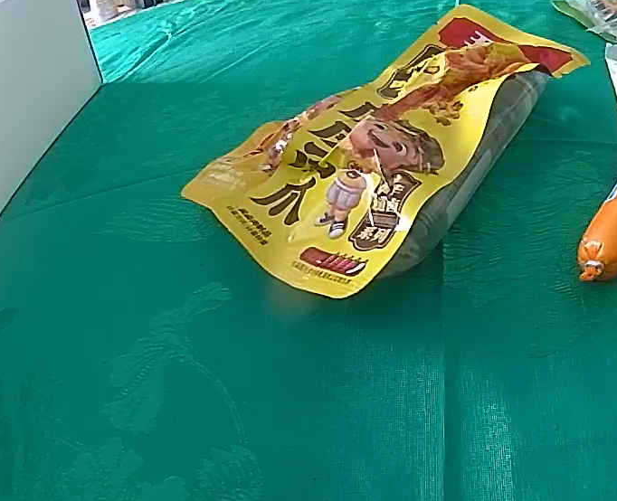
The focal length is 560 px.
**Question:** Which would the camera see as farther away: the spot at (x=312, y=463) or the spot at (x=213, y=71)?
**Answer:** The spot at (x=213, y=71).

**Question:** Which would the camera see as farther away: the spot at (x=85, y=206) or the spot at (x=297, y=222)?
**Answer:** The spot at (x=85, y=206).

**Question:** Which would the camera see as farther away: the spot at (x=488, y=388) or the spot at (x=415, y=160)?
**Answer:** The spot at (x=415, y=160).

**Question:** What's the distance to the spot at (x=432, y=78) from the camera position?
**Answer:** 19.4cm.

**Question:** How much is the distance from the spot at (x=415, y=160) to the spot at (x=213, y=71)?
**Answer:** 22.0cm.

